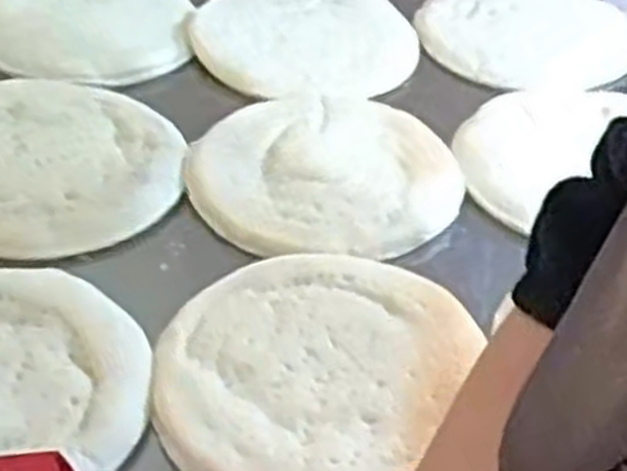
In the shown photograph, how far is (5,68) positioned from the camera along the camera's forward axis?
0.85m

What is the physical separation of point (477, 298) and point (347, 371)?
0.13 metres

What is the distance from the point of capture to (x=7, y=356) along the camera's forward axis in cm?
59.4

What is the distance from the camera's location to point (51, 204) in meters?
0.69

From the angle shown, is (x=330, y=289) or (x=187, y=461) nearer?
(x=187, y=461)

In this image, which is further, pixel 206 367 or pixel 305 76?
pixel 305 76

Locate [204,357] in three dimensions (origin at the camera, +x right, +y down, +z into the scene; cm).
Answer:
(-6.5, 7.3, 59.2)

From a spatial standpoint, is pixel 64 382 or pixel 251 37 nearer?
pixel 64 382

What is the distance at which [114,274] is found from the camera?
67.3cm

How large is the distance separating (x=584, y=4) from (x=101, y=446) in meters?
0.68

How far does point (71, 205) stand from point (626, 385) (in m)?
0.55

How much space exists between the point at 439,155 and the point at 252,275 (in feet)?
0.72

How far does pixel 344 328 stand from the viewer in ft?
1.99

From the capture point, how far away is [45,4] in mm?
916

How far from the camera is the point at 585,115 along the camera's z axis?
2.677ft

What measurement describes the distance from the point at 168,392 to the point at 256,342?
0.209 feet

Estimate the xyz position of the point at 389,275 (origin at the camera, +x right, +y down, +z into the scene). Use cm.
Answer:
(5.0, 2.7, 65.7)

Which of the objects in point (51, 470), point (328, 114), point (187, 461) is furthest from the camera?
point (328, 114)

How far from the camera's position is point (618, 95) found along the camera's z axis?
0.84 meters

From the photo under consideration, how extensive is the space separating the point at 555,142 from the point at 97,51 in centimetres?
39.6

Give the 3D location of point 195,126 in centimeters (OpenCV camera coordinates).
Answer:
(-9.8, -9.1, 82.7)

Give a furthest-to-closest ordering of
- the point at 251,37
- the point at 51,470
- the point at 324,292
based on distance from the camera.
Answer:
the point at 251,37, the point at 324,292, the point at 51,470

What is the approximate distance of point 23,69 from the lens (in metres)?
0.84
